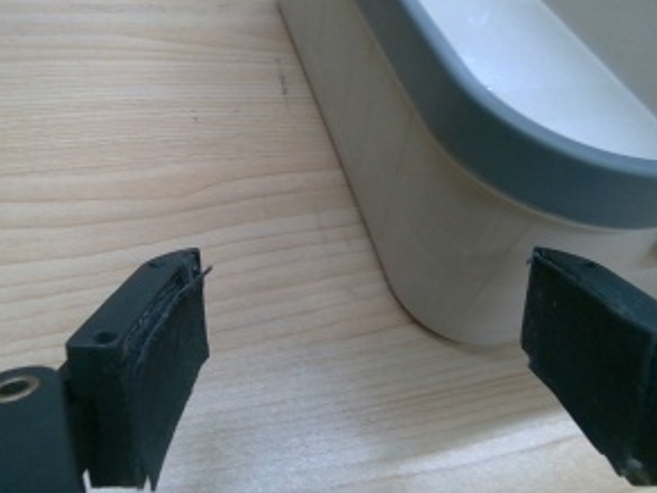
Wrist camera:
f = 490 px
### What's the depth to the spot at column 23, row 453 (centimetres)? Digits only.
5.2

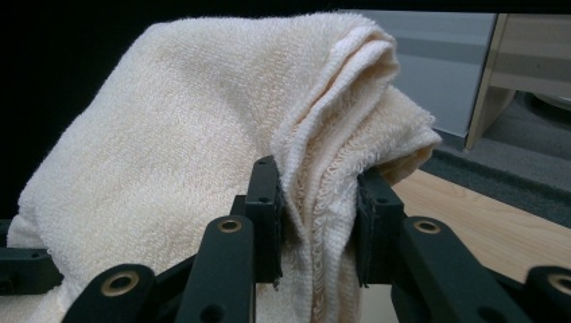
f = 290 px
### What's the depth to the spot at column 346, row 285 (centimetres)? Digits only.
8.3

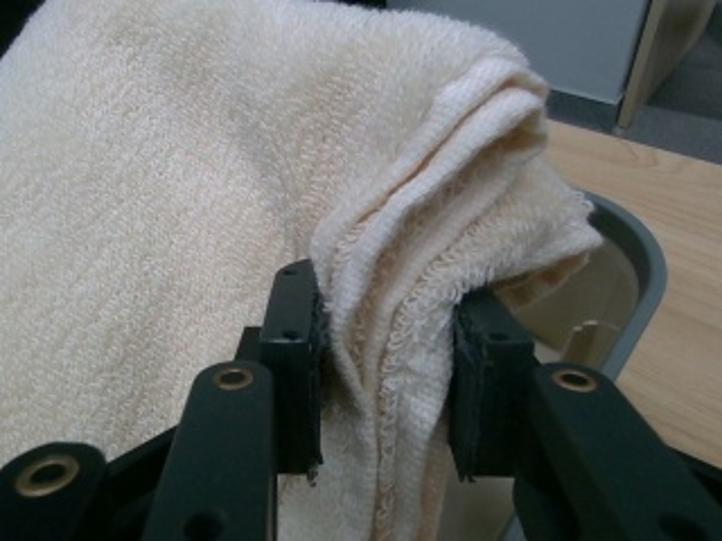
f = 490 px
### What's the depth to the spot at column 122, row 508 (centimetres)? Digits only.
6.0

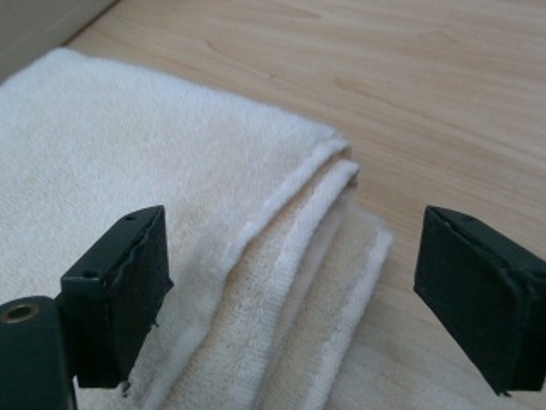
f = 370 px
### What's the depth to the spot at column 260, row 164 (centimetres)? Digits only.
10.9

